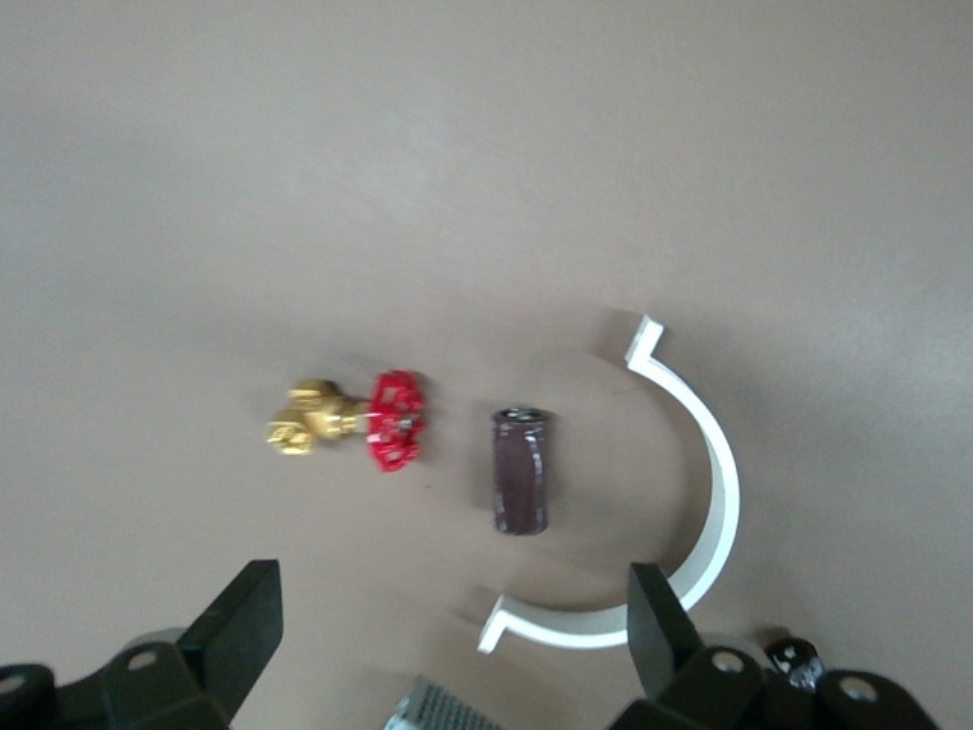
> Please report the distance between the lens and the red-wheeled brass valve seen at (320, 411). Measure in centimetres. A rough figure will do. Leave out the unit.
30
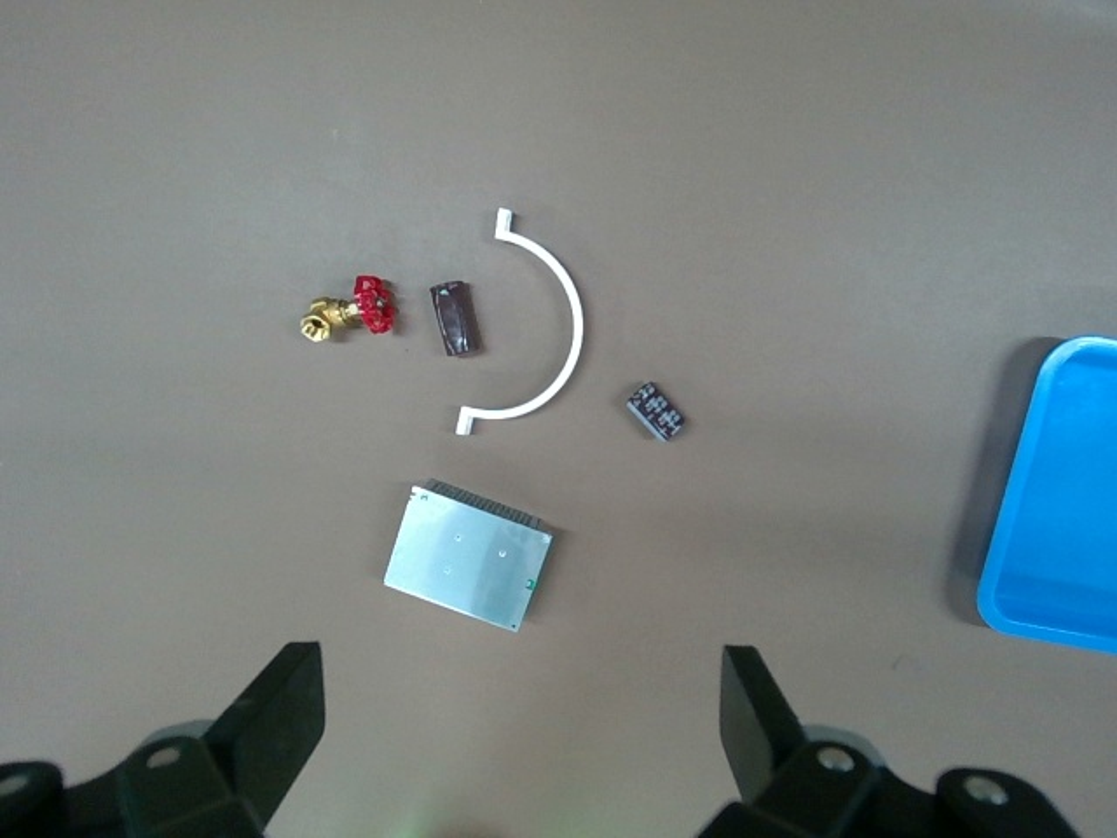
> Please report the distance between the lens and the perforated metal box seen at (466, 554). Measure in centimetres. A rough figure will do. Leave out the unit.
60
